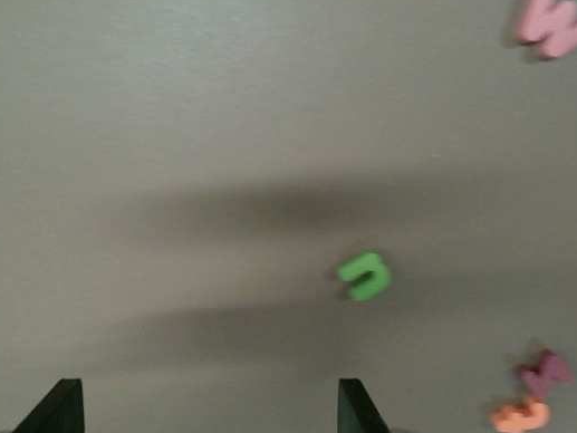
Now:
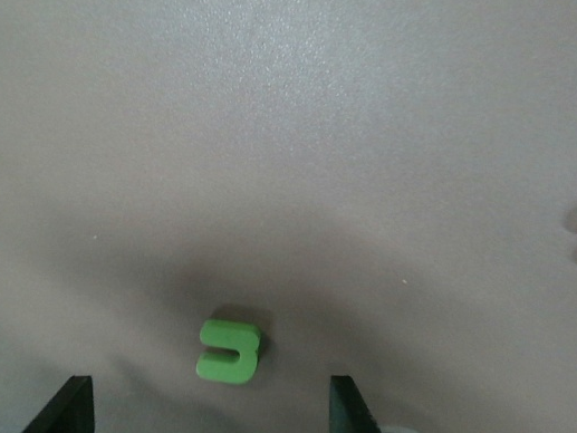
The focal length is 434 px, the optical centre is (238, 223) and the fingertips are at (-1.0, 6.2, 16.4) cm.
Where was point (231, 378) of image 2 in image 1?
[379, 289]
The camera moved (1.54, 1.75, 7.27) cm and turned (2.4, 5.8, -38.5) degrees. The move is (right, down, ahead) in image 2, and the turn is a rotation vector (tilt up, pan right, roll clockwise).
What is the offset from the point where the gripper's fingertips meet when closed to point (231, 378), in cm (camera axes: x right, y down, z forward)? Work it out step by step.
Match in image 1: (379, 289)
Lens distortion: small
With the camera's turn undone = (379, 289) rotated by (-2.4, -5.8, 38.5) degrees = (260, 364)
Disparity in x = 260 - 231 = 29 px
Pixels from centre = 260 - 238 = 22 px
Depth = (focal length · move right - pixels from centre · move ahead) / disparity = (434 · 1.54 - 22 · 7.27) / 29 = (668.36 - 159.94) / 29 = 508.42 / 29 = 17.5 cm
Right of the camera = (x - centre x) · depth / focal length = (231 - 238) · 17.5 / 434 = -0.3 cm
Down from the camera = (y - centre y) · depth / focal length = (378 - 223) · 17.5 / 434 = 6.2 cm
Offset = (right, down, depth) - fingertips = (-0.3, 6.2, 17.5) - (-1.0, 6.2, 16.4) = (0.7, 0.0, 1.1) cm
Between the fingers? maybe
